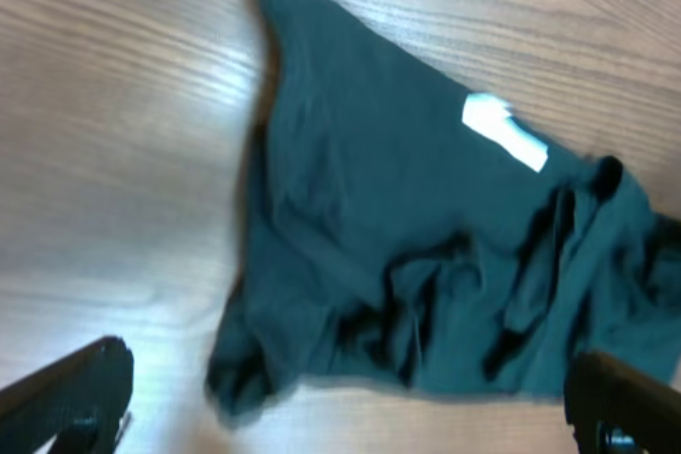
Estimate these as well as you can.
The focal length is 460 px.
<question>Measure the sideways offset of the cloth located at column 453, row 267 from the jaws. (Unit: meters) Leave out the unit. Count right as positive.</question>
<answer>+0.08</answer>
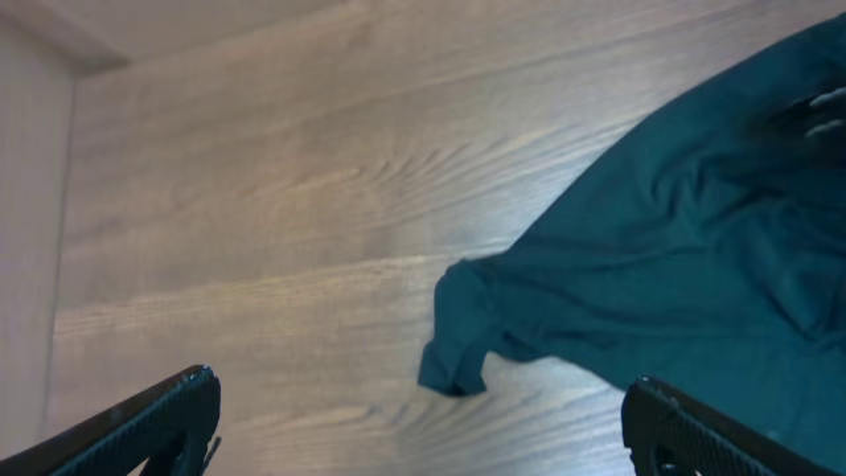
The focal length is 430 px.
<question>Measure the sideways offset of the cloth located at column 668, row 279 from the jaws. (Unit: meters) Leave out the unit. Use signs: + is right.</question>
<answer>+0.24</answer>
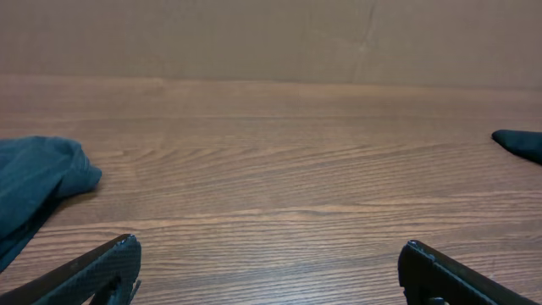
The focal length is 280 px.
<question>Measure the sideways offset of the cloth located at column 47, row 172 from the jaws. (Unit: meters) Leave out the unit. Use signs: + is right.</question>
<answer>-0.23</answer>
